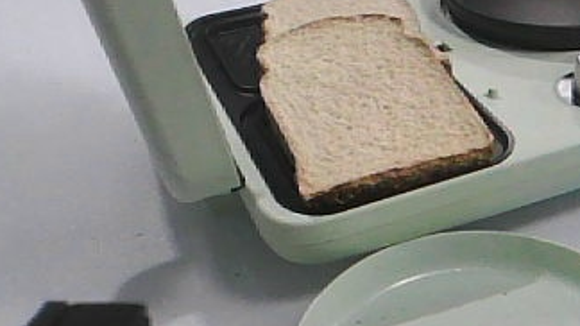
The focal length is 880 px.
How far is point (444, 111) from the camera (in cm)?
47.8
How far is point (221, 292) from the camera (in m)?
0.47
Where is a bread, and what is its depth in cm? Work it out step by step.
Location: (373, 117)
Edges: (280, 132), (450, 75)
Span in the image = √((450 − 280)² + (132 − 75)²) = 179 px
Physical span ≈ 10.3 cm
Distance from the camera = focal length × physical span / span in the image = 880 × 10.3 / 179 = 50.6 cm
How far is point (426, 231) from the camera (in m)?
0.47
